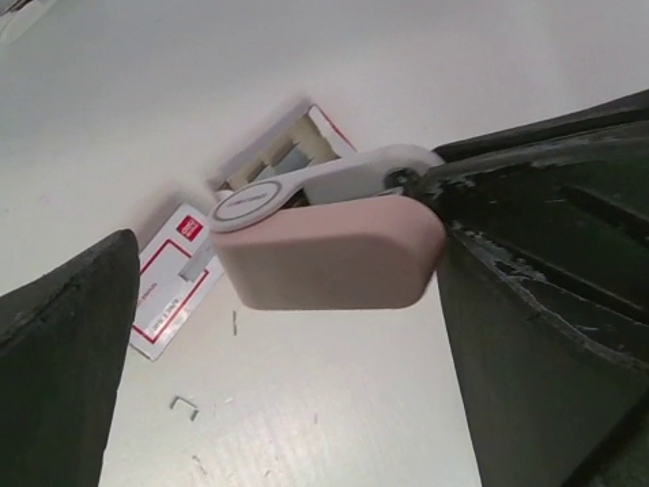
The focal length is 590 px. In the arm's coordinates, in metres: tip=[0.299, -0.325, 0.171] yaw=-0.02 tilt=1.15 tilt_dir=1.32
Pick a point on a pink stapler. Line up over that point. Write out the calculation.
Pink stapler: pixel (327, 248)
Spot straight below the gripper: (287, 245)
Gap right in the picture ≈ 0.001 m
Gap up in the picture ≈ -0.002 m
Picture right, in the arm's axes = (cos(yaw), sin(yaw)) = (cos(-0.02), sin(-0.02)) = (1.000, -0.020)
Picture up, in the arm's axes = (-sin(yaw), cos(yaw)) = (0.020, 1.000)
Move = gap right * picture right + gap up * picture up = 0.001 * (1.000, -0.020) + (-0.002) * (0.020, 1.000) = (0.001, -0.002) m
New position = tip + move = (0.299, -0.325) + (0.001, -0.002) = (0.300, -0.327) m
Length of the move = sqrt(0.001^2 + (-0.002)^2) = 0.002 m
Lined up already (within 0.02 m)? 0.002 < 0.02, so yes
